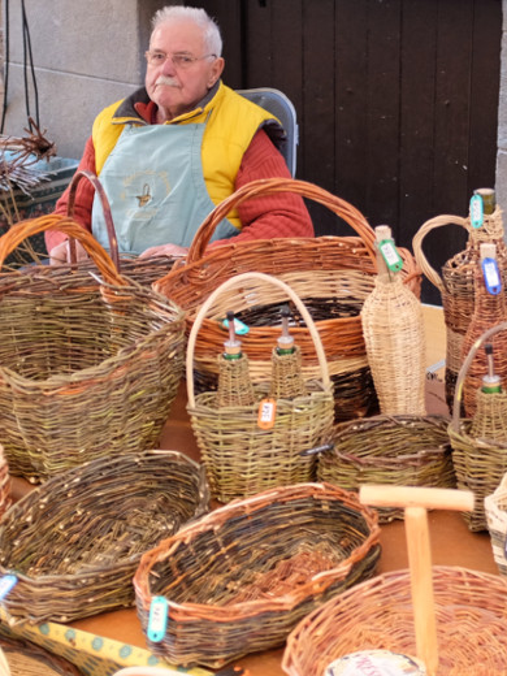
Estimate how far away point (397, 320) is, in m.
2.010
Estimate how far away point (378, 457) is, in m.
1.873
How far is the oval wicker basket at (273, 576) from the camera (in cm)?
175.3
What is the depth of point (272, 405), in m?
1.860
